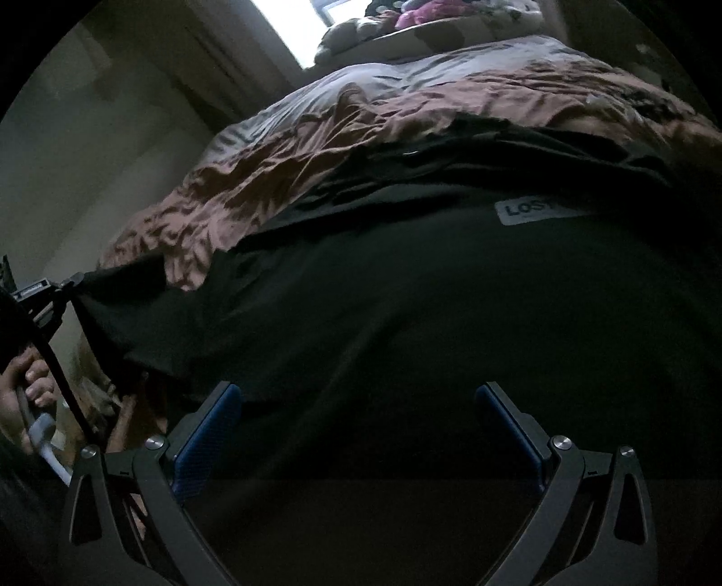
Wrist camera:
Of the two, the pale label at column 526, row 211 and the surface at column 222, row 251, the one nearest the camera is the pale label at column 526, row 211.
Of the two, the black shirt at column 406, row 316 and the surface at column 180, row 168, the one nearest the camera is the black shirt at column 406, row 316.
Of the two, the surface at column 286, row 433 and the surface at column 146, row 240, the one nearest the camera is the surface at column 286, row 433.
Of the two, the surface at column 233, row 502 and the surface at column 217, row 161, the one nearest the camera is the surface at column 233, row 502.
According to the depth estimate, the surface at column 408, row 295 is twenty-two centimetres from the camera.
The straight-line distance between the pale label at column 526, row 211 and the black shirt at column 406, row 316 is fifteen centimetres.
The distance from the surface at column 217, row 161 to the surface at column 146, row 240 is thirty-six centimetres.
